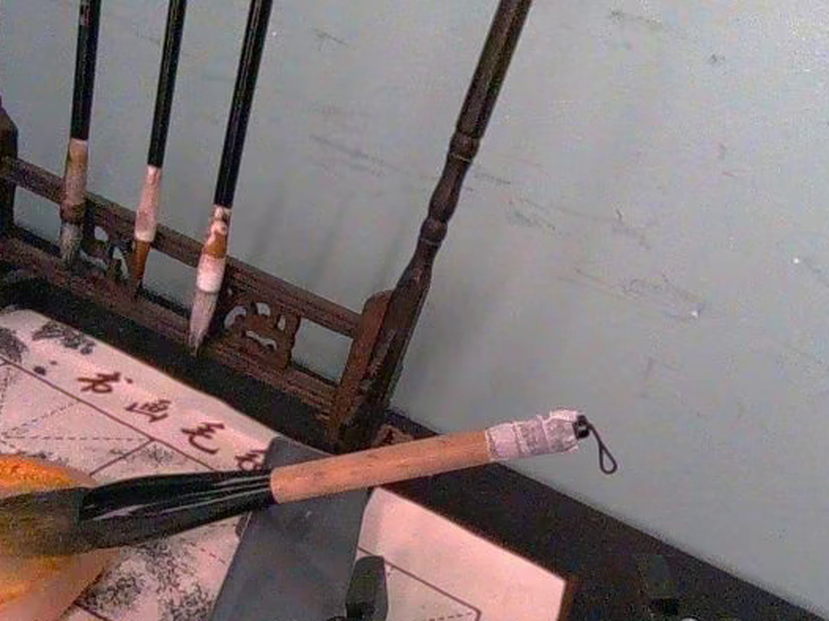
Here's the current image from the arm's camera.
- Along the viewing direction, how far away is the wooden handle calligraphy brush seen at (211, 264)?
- 30.6 centimetres
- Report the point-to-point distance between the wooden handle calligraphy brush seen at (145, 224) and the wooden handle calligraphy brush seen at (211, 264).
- 4.1 centimetres
